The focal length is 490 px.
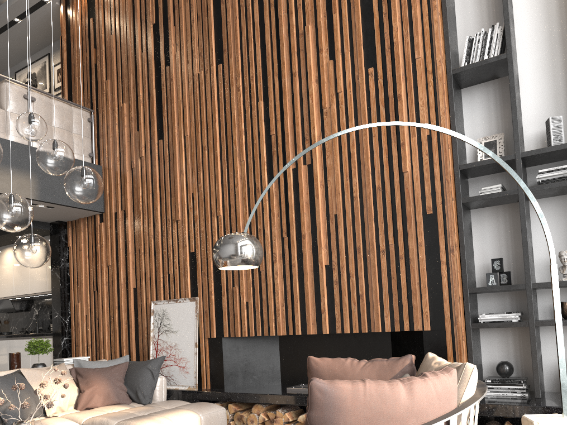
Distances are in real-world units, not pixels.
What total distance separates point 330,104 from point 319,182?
0.72 meters

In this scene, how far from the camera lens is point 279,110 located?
504 centimetres

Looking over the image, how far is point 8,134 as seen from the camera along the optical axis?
560 cm

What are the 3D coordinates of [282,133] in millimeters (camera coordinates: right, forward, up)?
(-11, 5004, 766)

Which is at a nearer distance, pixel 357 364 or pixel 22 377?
pixel 357 364

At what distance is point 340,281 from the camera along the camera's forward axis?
174 inches

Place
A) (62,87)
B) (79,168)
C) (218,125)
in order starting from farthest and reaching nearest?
1. (62,87)
2. (218,125)
3. (79,168)

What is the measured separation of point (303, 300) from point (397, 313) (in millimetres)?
937

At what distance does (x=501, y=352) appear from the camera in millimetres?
4025

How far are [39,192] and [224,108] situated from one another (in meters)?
2.30

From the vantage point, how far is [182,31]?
5943 mm

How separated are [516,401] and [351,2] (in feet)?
12.1

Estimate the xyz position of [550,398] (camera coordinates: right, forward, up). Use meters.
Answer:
(2.00, 3.49, -1.38)

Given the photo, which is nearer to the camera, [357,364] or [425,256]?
[357,364]

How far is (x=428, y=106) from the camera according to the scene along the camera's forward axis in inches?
167

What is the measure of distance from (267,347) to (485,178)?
2709 mm

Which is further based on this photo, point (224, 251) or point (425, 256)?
point (425, 256)

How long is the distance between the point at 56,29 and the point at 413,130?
245 inches

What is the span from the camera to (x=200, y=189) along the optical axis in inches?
215

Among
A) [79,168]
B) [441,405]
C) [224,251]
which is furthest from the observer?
[79,168]

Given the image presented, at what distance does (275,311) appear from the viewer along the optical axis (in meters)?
4.73

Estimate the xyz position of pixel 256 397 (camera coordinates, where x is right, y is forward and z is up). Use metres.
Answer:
(-0.26, 4.49, -1.76)

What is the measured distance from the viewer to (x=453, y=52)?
4.51 metres
